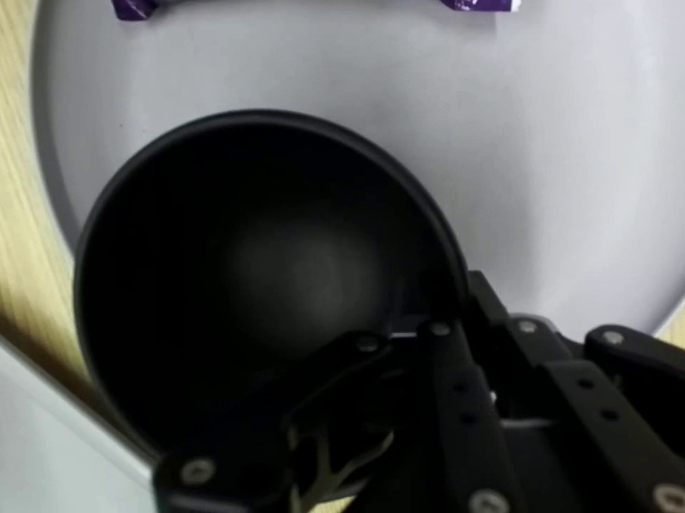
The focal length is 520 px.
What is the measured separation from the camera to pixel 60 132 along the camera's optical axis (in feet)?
0.688

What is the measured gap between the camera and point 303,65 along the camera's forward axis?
20.1 centimetres

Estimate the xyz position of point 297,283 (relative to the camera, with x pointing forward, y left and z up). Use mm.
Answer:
(198, 17, -10)

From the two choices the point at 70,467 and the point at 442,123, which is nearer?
the point at 442,123

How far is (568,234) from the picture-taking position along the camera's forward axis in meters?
0.203

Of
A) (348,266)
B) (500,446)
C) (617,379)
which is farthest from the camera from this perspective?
(348,266)

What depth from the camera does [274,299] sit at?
0.199 m

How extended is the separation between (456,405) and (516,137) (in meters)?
0.136

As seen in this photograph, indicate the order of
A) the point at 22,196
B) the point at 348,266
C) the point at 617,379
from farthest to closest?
the point at 22,196
the point at 348,266
the point at 617,379

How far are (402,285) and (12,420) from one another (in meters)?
0.189

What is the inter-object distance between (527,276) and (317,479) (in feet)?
0.442

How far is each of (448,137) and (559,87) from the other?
0.044m

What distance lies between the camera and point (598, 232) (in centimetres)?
20.2

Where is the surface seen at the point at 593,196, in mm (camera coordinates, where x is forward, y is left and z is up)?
(199, -97, 23)

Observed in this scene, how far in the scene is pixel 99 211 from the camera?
0.161 metres

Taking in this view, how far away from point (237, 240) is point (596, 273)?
0.460 feet

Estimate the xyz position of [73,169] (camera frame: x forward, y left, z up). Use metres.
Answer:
(0.213, 0.107, 0.035)

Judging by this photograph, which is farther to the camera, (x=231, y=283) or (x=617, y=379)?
(x=231, y=283)

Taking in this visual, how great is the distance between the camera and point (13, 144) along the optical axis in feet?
0.712

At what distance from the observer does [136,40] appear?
0.204 metres

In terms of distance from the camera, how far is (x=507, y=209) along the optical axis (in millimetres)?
204

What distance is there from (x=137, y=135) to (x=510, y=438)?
0.181 m

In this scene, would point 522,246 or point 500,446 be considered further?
point 522,246
